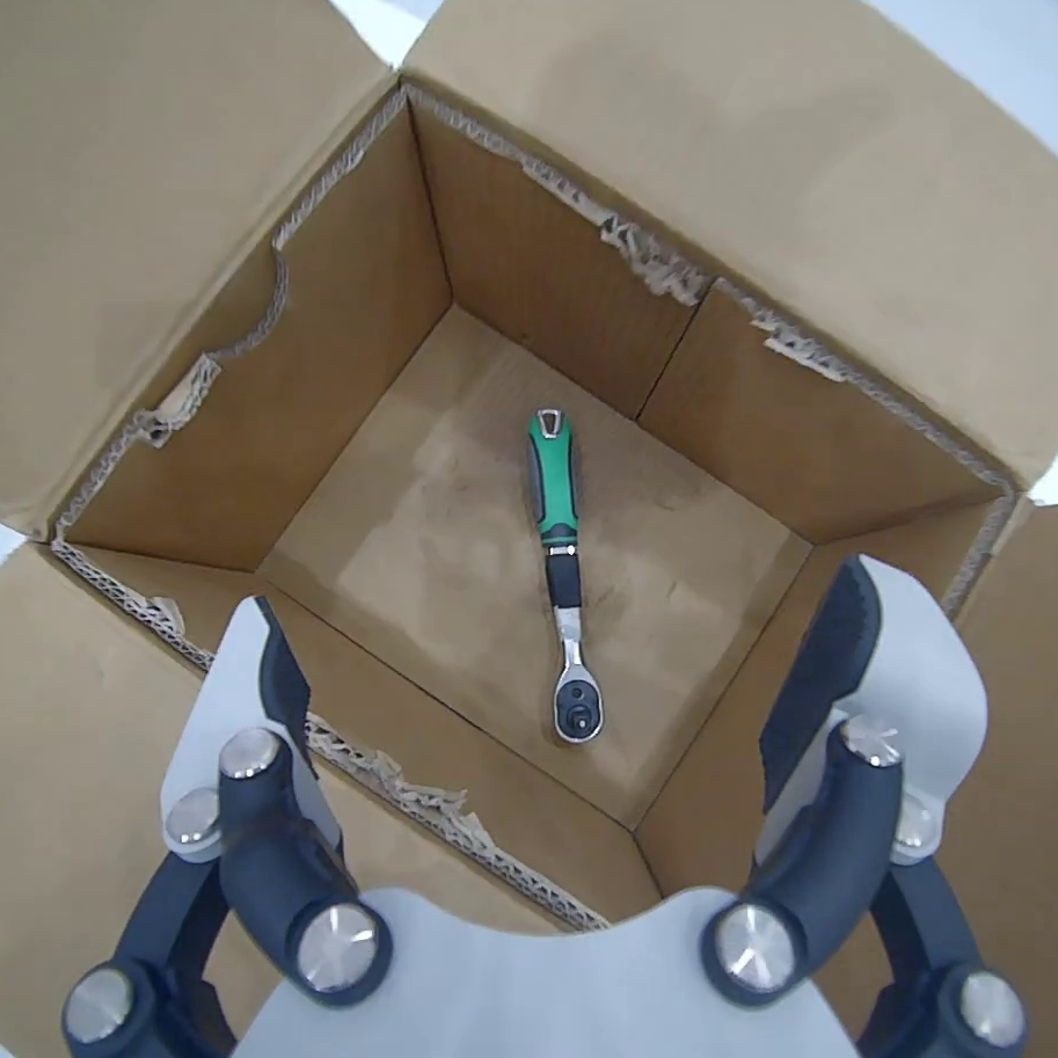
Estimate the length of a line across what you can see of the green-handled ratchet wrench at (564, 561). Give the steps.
True span ≈ 19.7 cm
Endpoints: (551, 408), (580, 744)
Span in pixels = √((580 - 551)² + (744 - 408)²) = 337 px
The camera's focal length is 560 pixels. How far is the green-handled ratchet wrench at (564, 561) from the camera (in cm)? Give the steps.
Distance from the camera = focal length · true span / span in pixels = 560 · 19.7 / 337 = 32.7 cm
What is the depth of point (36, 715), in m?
0.172
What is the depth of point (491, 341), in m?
0.359
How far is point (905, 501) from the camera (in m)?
0.259
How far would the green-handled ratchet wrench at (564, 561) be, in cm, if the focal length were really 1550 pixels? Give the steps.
Distance from the camera = focal length · true span / span in pixels = 1550 · 19.7 / 337 = 90.6 cm
